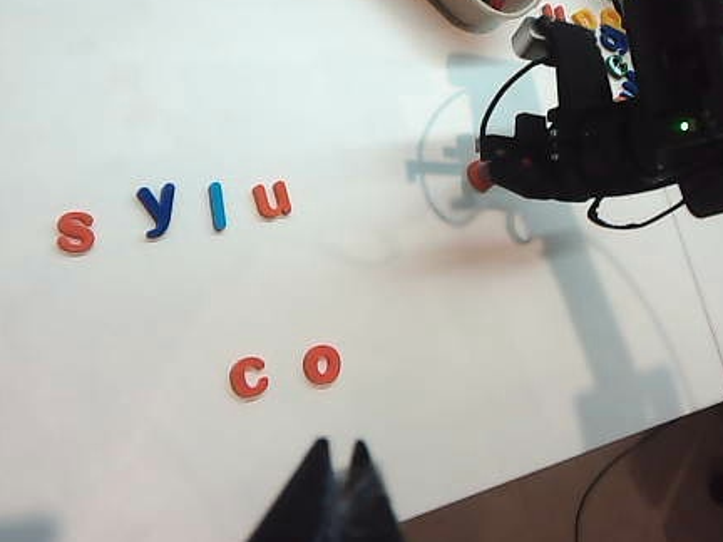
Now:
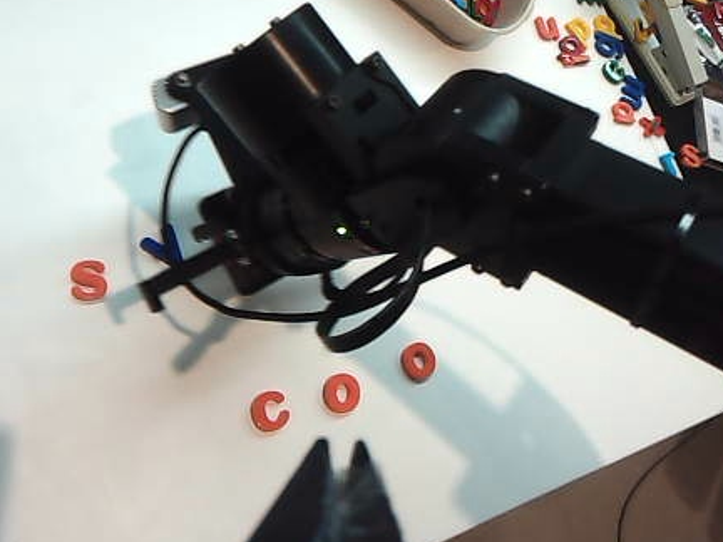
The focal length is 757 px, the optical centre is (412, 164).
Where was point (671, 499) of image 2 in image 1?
[631, 493]
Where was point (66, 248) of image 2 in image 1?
[56, 197]
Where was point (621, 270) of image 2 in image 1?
moved
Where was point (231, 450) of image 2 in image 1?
[208, 414]
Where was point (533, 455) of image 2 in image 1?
[506, 441]
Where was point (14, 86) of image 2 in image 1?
[12, 29]
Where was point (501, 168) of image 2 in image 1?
moved
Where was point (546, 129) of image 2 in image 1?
moved
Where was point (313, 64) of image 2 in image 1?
moved
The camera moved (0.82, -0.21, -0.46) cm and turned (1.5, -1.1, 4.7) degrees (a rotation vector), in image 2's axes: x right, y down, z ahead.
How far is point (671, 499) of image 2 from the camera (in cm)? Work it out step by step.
Same point in image 1: (631, 493)
Lens distortion: small
Without the rotation = (631, 493) rotated by (-1.5, 1.1, -4.7) degrees = (677, 499)
Disparity in x = 677 − 671 = 6 px, too small to triangulate
Estimated depth ≈ 142.5 cm
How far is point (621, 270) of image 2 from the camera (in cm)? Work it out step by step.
Same point in image 1: it moved, so can't triangulate
Estimated depth ≈ 26.4 cm
